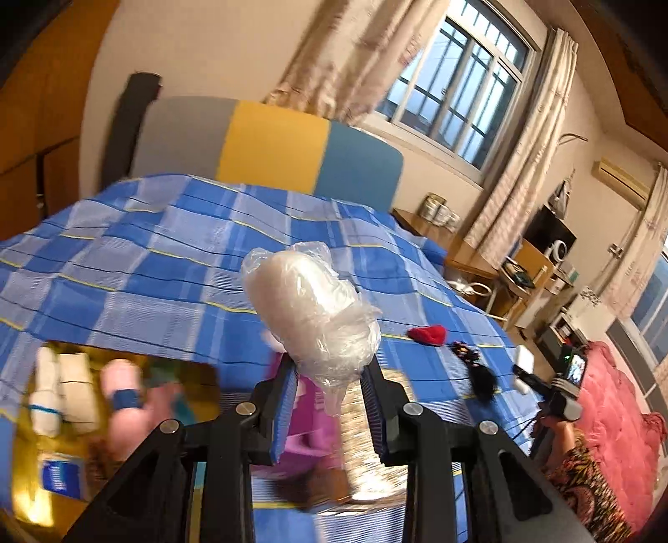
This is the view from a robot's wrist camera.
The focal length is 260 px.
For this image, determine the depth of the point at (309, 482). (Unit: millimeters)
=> 213 millimetres
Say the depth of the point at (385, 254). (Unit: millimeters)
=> 727 millimetres
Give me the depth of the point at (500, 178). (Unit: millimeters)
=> 1326 millimetres
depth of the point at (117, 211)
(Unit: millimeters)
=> 516 millimetres
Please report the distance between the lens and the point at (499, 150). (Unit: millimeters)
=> 1347 millimetres
